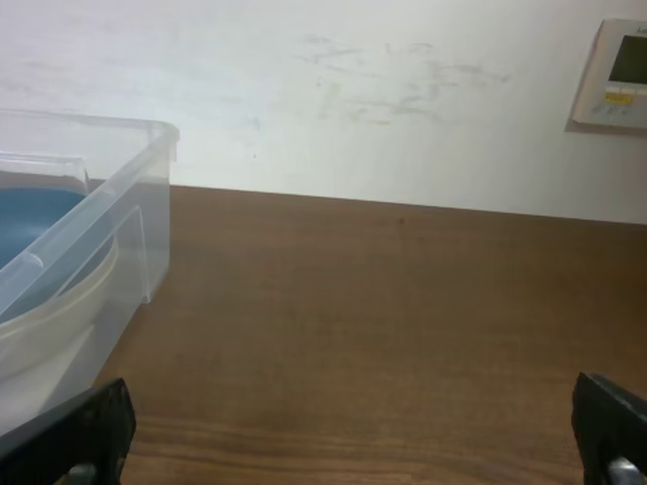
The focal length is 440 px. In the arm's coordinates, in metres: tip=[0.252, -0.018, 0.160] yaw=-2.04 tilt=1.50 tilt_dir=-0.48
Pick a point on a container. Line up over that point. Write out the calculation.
Container: pixel (12, 354)
Where the gripper would land: below the picture
Offset right in the picture ≈ -0.144 m
Offset up in the picture ≈ 0.080 m
Picture right, in the arm's axes = (cos(yaw), sin(yaw)) = (cos(-2.04), sin(-2.04)) = (-0.452, -0.892)
Picture up, in the arm's axes = (-sin(yaw), cos(yaw)) = (0.892, -0.452)
Move = offset right × picture right + offset up × picture up = -0.144 × (-0.452, -0.892) + 0.080 × (0.892, -0.452) = (0.136, 0.092) m
Target = tip + move = (0.252, -0.018) + (0.136, 0.092) = (0.388, 0.074) m
Distance to move = √(0.136² + 0.092²) = 0.164 m
Lined up before moving (within 0.02 m)? 0.164 ≥ 0.02, so no
